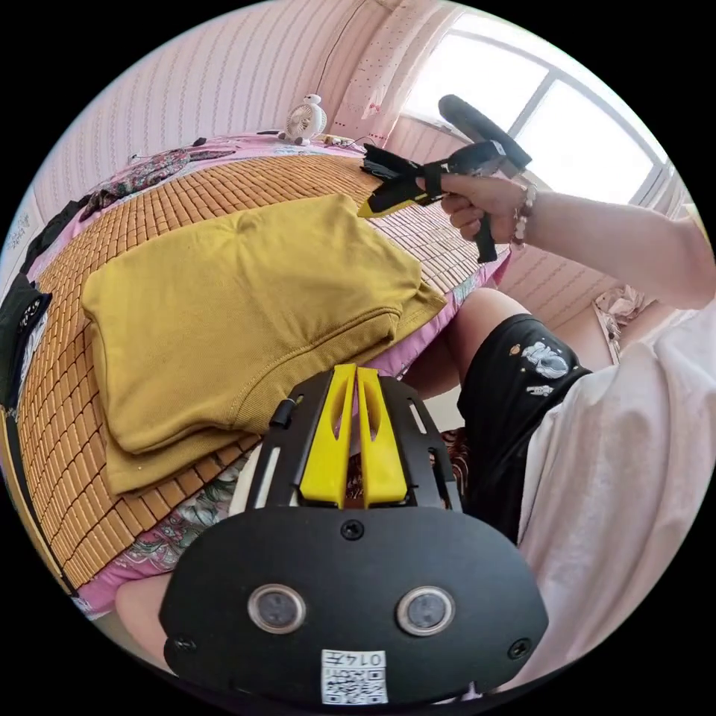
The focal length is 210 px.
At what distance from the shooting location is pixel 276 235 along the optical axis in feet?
0.73

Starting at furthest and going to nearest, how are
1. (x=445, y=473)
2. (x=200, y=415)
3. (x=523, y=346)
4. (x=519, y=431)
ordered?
(x=523, y=346) → (x=519, y=431) → (x=200, y=415) → (x=445, y=473)

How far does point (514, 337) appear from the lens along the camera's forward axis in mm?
230

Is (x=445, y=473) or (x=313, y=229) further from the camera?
(x=313, y=229)

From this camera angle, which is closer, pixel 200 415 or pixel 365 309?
pixel 200 415

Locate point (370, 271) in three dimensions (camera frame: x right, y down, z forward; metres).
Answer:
(0.011, -0.115, 0.242)

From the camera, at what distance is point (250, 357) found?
0.526 ft

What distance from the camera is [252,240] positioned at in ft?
0.69

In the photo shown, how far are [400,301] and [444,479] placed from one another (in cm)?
20.3

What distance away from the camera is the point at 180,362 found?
136 millimetres

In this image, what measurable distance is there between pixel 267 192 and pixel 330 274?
0.32 meters

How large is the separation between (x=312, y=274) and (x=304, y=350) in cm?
9.4

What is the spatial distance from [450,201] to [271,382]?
0.24 meters

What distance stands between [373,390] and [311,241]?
0.23m

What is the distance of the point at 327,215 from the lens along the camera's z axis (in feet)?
0.87

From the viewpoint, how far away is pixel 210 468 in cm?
12.7

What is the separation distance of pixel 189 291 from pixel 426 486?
242mm

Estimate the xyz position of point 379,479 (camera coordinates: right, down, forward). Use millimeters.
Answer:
(6, 38, 64)

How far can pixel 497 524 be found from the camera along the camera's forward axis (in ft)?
0.45

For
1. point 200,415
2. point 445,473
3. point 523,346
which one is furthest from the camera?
point 523,346

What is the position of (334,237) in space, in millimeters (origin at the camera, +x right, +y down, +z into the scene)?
(-36, -171, 250)

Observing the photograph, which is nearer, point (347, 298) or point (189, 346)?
point (189, 346)

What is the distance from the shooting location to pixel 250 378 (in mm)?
154
